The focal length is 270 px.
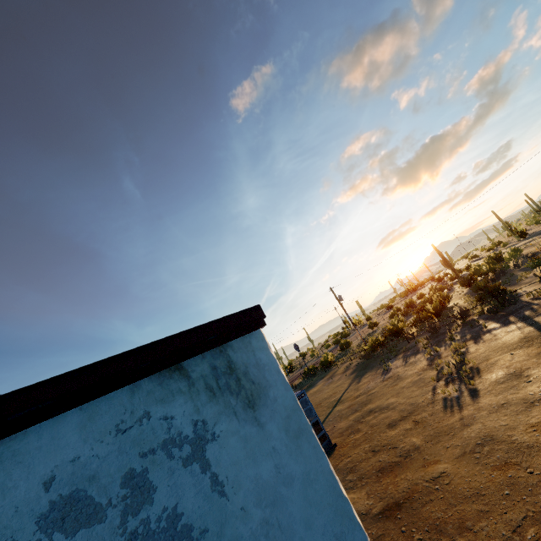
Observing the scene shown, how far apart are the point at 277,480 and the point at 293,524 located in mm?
335

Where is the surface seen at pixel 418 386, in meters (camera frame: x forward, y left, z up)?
(13.59, -7.45, -5.84)

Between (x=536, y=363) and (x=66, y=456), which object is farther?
(x=536, y=363)

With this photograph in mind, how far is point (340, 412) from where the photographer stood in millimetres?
16469

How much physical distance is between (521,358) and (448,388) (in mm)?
2892

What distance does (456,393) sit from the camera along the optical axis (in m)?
10.7

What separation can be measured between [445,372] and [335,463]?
22.8 ft

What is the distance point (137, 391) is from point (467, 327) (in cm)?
2271

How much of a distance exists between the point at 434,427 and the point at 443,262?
49.2m

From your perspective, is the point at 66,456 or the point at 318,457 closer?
the point at 66,456

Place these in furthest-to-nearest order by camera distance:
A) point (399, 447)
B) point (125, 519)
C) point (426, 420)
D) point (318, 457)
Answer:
point (426, 420) > point (399, 447) > point (318, 457) > point (125, 519)

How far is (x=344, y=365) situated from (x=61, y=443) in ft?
107

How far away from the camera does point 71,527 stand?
173 cm

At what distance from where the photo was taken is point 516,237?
208ft

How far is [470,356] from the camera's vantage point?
13758mm

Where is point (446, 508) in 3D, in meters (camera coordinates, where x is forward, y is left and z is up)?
(5.90, -3.84, -5.19)

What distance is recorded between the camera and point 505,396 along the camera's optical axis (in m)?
8.72

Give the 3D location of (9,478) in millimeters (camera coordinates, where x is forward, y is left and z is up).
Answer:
(1709, 1648, -1316)

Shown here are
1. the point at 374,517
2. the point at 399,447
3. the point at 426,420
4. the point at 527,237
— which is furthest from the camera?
the point at 527,237

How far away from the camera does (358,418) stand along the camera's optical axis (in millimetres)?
13977

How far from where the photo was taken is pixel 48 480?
1783 mm

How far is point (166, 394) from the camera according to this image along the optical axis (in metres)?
2.37

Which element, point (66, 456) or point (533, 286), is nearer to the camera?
point (66, 456)
